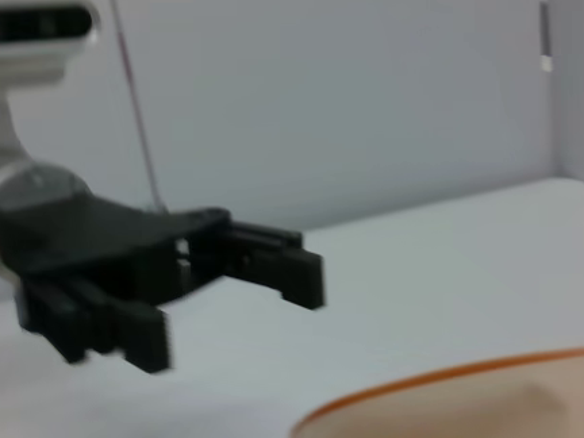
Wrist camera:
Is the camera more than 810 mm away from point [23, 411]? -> No
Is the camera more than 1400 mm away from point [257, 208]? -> No
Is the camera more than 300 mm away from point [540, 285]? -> Yes
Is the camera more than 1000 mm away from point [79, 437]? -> No
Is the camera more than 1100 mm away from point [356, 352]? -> No
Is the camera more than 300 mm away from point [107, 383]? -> Yes
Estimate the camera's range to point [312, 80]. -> 768 mm
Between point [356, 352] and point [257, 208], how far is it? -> 265 mm
